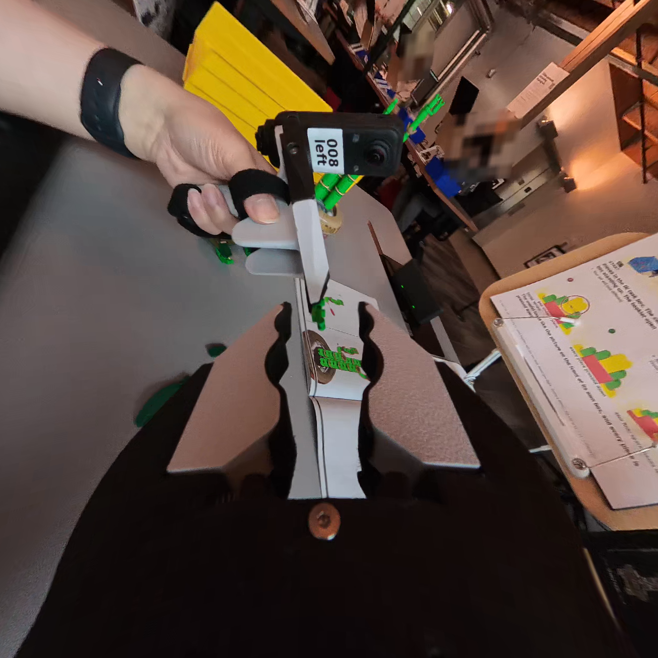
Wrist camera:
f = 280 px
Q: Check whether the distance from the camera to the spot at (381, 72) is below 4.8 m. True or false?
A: true
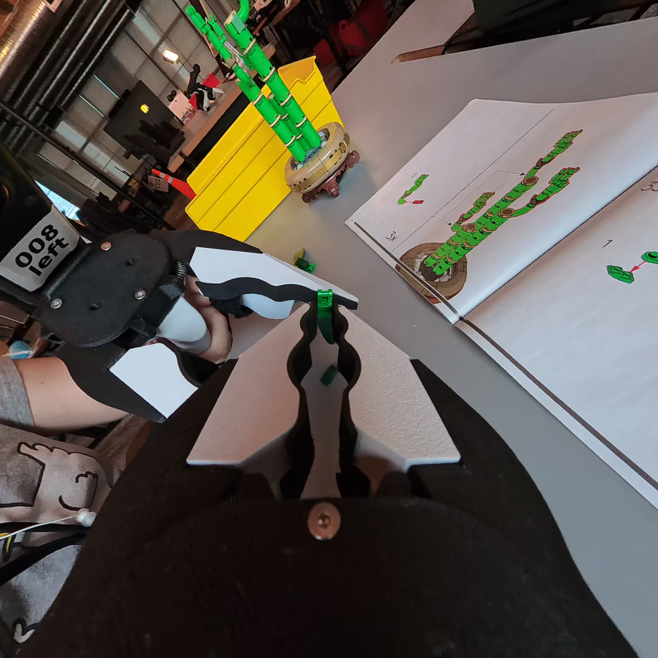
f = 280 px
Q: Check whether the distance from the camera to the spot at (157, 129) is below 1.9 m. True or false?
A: false
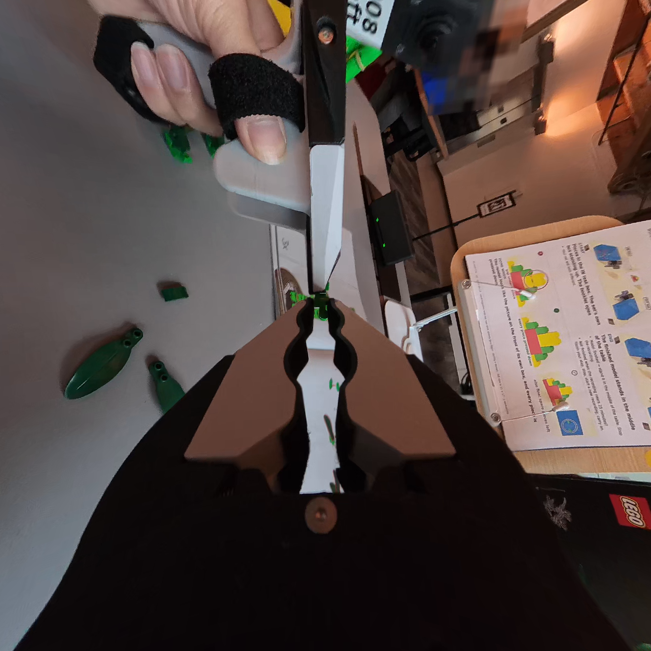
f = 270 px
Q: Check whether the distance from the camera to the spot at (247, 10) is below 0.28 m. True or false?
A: true
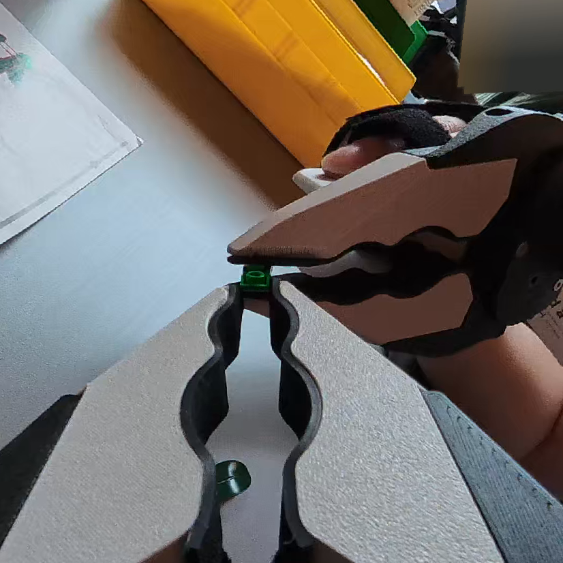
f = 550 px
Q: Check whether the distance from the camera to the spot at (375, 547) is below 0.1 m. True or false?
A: true
